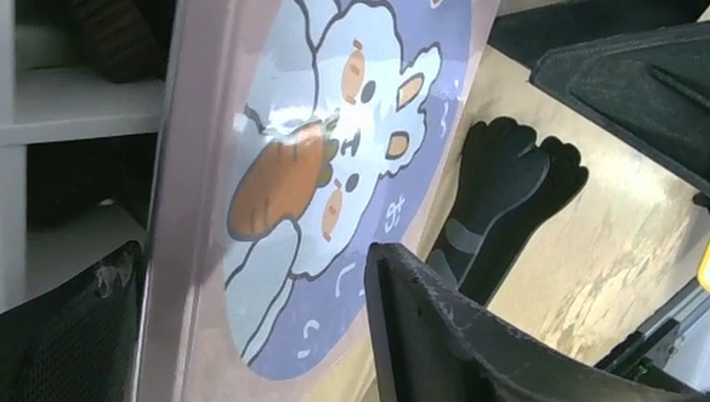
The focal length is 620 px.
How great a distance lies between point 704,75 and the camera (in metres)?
0.205

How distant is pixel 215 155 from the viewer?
0.131m

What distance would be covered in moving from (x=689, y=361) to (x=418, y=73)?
87.1cm

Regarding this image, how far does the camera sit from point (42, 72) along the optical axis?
5.59 inches

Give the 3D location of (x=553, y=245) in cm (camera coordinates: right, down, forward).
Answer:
(13.6, 3.0, 44.2)

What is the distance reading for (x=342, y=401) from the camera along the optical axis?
1.134 feet

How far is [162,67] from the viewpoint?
146 mm

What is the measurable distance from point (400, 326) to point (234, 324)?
51mm

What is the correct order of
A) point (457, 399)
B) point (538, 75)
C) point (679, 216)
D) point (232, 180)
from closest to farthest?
point (457, 399) < point (232, 180) < point (538, 75) < point (679, 216)

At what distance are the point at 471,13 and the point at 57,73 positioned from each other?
15.6cm

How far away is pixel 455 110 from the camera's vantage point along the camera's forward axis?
264 millimetres

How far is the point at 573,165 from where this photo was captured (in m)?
0.323

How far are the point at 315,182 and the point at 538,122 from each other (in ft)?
0.720

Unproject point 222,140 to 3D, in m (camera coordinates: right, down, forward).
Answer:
(-0.029, -0.013, 0.132)

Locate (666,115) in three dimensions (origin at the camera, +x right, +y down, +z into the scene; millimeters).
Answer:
(103, -29, 211)

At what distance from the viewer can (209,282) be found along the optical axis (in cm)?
14.7

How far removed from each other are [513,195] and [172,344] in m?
0.193

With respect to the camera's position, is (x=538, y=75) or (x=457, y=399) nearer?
(x=457, y=399)

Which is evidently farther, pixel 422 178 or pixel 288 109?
pixel 422 178

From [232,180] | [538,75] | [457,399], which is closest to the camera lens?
[457,399]

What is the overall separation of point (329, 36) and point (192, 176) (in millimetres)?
52

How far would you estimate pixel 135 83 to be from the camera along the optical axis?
14.6cm

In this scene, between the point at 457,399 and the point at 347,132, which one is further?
the point at 347,132
